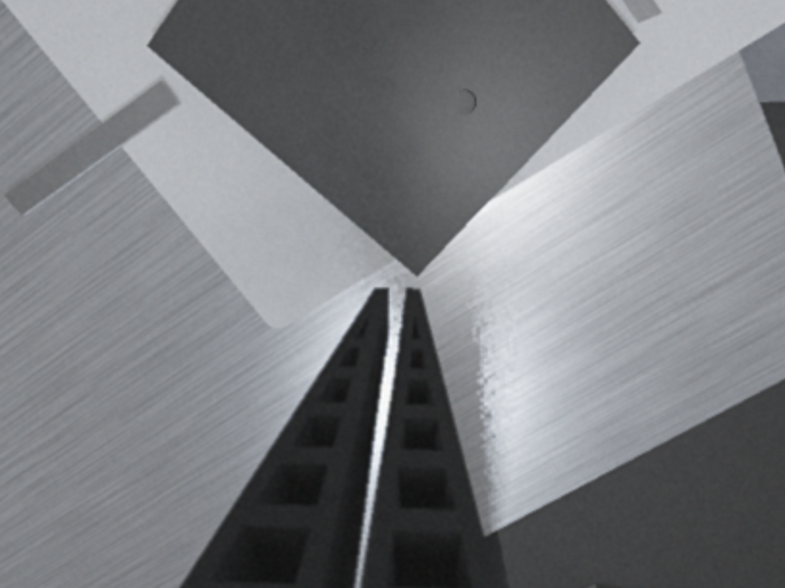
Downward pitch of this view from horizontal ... 69°
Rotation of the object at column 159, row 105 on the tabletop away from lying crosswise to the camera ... 33°
